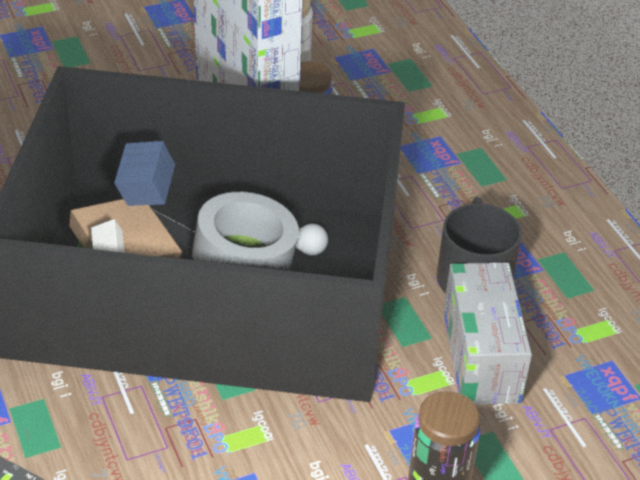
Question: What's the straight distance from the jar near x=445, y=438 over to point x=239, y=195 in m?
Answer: 0.40 m.

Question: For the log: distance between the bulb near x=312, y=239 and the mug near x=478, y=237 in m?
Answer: 0.19 m.

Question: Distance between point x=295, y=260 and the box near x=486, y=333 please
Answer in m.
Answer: 0.28 m.

